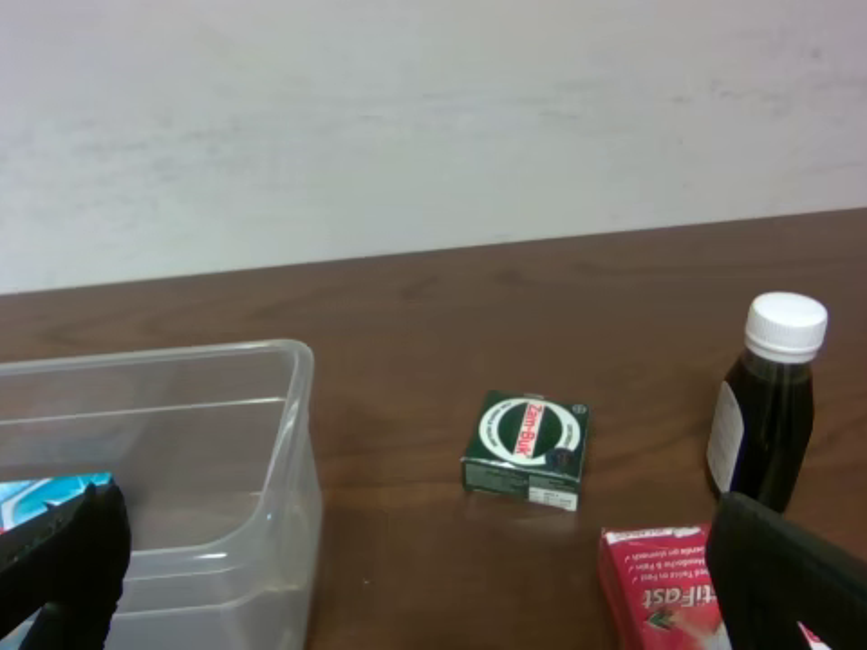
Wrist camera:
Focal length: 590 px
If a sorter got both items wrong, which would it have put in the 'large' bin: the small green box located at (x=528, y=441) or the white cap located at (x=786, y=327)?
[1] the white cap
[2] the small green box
1
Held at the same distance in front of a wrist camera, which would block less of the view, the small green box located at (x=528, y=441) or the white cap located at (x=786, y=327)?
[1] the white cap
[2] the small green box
1
